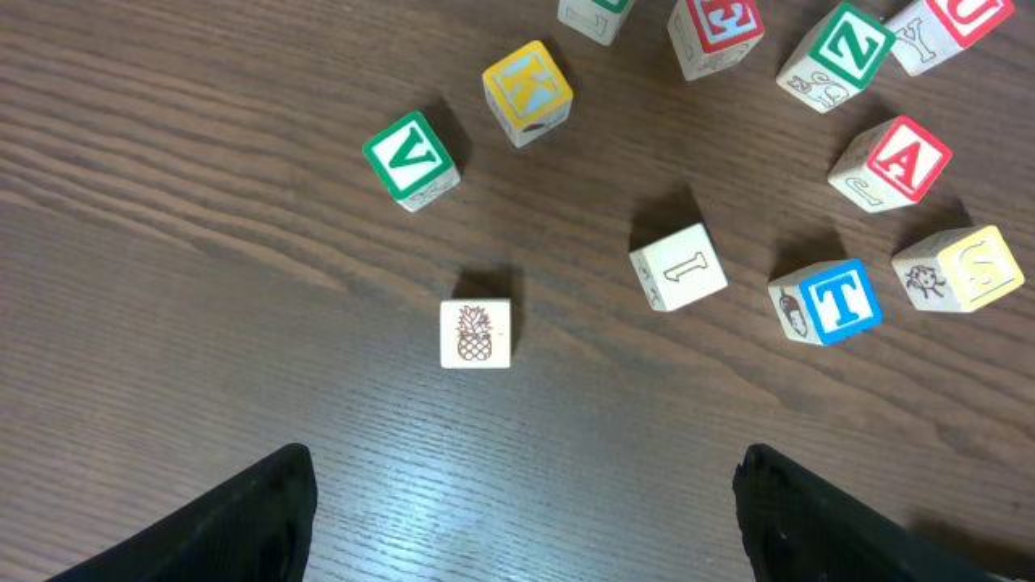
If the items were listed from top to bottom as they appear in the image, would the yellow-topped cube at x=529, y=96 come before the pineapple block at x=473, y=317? yes
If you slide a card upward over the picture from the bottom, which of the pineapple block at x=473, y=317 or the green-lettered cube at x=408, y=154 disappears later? the green-lettered cube
